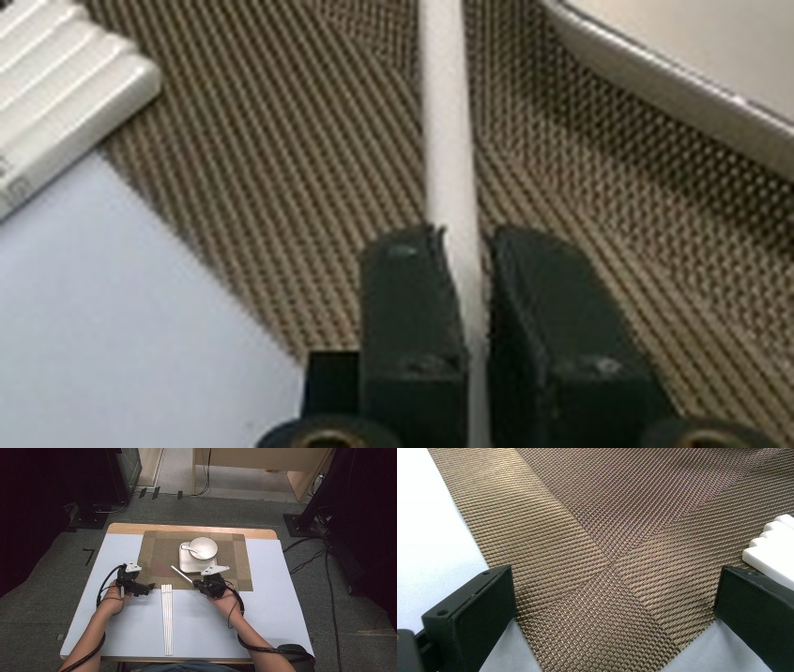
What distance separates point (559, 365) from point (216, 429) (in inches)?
2.91

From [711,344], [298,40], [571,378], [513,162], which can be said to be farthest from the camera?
[298,40]

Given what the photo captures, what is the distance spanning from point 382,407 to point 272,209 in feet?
0.273

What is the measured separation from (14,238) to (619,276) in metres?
0.101

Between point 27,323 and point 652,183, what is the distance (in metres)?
0.103

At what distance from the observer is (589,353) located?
0.075 metres

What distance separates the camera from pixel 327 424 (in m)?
0.072

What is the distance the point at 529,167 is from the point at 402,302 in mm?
72

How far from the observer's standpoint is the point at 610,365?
0.241ft

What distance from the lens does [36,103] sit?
16.3 centimetres

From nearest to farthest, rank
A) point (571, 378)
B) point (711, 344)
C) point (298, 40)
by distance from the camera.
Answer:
point (571, 378), point (711, 344), point (298, 40)

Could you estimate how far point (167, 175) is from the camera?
0.160 metres

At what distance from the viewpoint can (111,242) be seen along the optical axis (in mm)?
153

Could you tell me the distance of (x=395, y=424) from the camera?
0.074 m

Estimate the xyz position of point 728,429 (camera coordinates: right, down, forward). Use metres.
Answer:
(0.025, 0.016, 0.070)

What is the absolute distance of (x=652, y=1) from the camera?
0.166 metres

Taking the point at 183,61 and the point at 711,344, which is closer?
the point at 711,344

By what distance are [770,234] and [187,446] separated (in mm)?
93

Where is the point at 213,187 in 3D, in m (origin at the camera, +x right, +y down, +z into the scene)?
(-0.031, -0.006, 0.157)

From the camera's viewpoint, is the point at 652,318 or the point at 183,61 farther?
the point at 183,61

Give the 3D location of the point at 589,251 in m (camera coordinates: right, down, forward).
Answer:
(0.030, 0.004, 0.142)

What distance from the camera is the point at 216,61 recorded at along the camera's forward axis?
6.82 inches

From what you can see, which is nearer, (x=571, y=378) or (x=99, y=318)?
(x=571, y=378)
